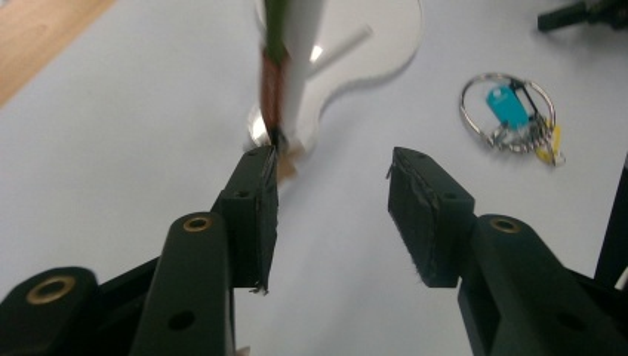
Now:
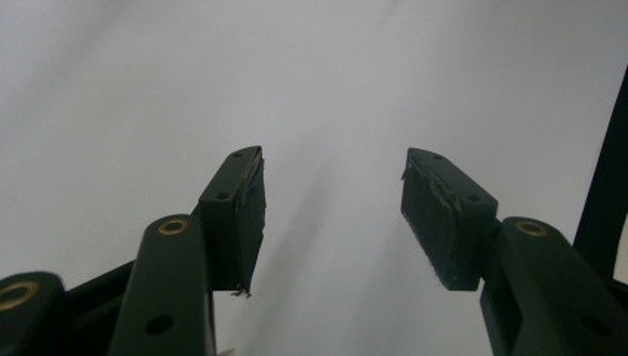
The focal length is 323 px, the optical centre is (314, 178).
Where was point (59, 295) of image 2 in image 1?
on the gripper
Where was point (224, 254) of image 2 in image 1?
on the gripper
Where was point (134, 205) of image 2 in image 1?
[312, 340]
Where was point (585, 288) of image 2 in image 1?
on the gripper
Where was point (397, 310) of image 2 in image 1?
out of view
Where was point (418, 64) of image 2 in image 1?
hidden
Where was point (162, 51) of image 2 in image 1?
[317, 226]
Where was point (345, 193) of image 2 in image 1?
[437, 325]
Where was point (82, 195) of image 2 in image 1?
[280, 334]
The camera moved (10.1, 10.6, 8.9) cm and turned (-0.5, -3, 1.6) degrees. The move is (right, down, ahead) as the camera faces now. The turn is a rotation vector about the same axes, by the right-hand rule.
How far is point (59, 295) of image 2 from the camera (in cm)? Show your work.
Match in image 1: it moves with the camera, so can't triangulate
Depth by eye ≈ 6.0 cm
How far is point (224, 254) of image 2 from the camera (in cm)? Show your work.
Match in image 1: it moves with the camera, so can't triangulate
Depth by eye ≈ 8.0 cm
